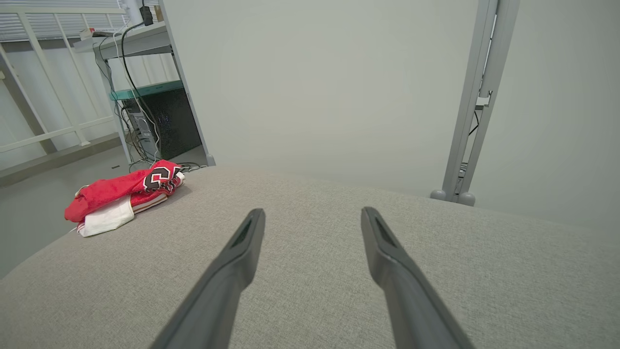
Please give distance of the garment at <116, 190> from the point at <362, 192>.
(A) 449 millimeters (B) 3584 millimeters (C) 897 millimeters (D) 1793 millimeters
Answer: A
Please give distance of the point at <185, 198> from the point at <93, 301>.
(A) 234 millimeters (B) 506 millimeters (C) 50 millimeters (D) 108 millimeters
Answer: A
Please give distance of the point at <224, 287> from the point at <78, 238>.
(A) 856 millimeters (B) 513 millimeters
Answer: B
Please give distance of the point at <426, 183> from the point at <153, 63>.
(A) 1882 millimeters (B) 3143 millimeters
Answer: B
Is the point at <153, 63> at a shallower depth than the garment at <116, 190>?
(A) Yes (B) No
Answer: B
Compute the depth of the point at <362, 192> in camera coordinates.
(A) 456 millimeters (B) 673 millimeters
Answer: A
